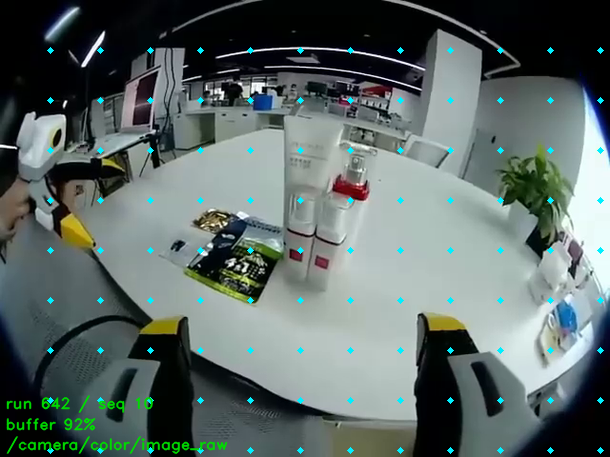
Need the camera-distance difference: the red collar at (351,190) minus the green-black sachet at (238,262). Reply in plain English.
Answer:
My estimate is -3 in.
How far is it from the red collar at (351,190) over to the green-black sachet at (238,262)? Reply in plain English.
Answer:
The distance is about 7 in.
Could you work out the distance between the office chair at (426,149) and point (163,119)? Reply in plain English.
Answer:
Straight line: 161 in.
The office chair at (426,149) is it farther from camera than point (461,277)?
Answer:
Yes.
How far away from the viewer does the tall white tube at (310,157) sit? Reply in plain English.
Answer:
Depth: 7 in.
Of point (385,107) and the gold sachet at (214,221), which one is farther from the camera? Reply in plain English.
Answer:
Point (385,107), by depth.
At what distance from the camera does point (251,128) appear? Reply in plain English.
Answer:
I'd estimate 99 in.
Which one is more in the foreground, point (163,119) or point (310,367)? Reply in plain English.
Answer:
The nearer one is point (310,367).
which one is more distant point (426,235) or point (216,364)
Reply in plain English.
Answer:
The farther one is point (426,235).
